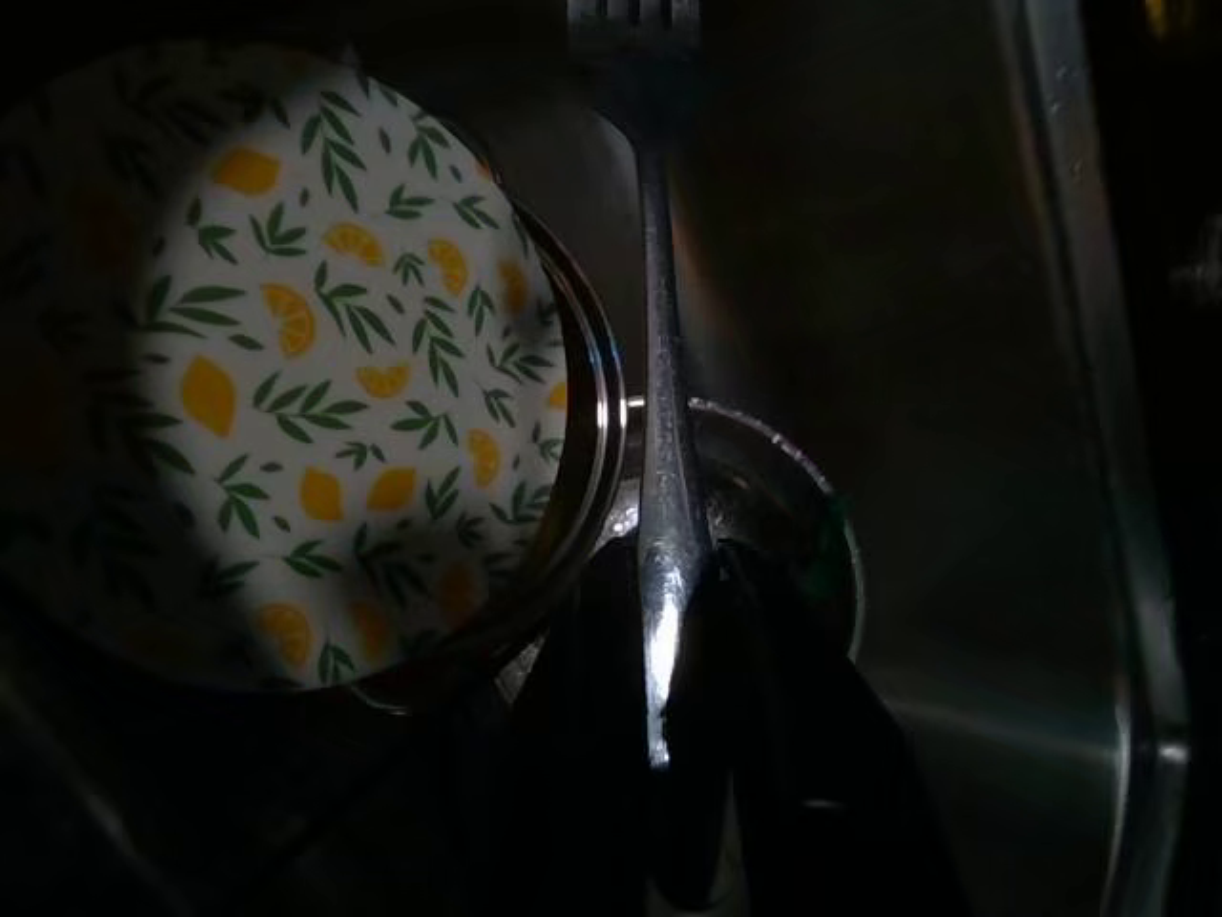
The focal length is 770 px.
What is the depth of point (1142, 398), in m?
0.318
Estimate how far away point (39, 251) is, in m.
0.174
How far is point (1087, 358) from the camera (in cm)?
31.3
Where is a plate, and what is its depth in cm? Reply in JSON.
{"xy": [287, 392], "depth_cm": 21.4}
